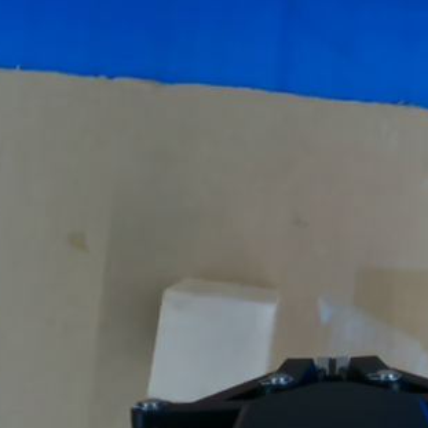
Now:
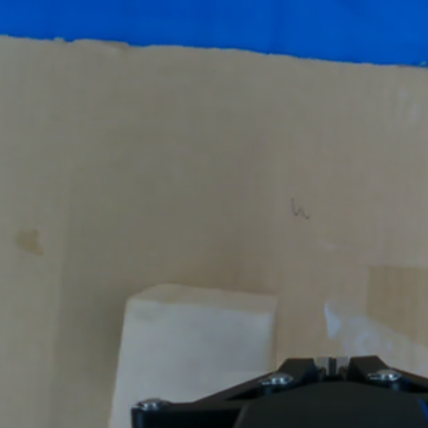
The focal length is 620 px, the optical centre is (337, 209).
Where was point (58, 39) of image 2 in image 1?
[102, 76]
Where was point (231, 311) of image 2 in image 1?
[245, 303]
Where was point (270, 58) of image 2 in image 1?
[276, 95]
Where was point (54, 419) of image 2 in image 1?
[96, 388]
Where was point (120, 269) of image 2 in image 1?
[151, 266]
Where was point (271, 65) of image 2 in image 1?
[277, 101]
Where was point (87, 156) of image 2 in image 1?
[125, 174]
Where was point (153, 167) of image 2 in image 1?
[179, 183]
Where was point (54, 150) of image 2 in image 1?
[98, 169]
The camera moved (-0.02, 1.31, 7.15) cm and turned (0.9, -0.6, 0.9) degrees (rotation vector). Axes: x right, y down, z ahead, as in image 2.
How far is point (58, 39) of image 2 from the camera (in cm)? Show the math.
Same point in image 1: (102, 76)
Lens distortion: small
Without the rotation = (102, 76) rotated by (-0.9, 0.6, -0.9) degrees = (108, 90)
Shift in y = 90 - 39 = 51 px
Pixels from centre = 90 - 209 = -119 px
Depth = (focal length · move down - pixels from centre · move ahead) / shift = (620 · 1.31 - (-119) · 7.15) / 51 = (812.2 - (-850.85)) / 51 = 1663.05 / 51 = 32.6 cm
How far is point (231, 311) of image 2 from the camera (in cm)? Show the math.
Same point in image 1: (245, 303)
Lens distortion: small
Without the rotation = (245, 303) rotated by (-0.9, 0.6, -0.9) degrees = (253, 314)
Shift in x = 253 - 231 = 22 px
Pixels from centre = 253 - 337 = -84 px
Depth = (focal length · move right - pixels from centre · move ahead) / shift = (620 · (-0.02) - (-84) · 7.15) / 22 = (-12.4 - (-600.6)) / 22 = 588.2 / 22 = 26.7 cm
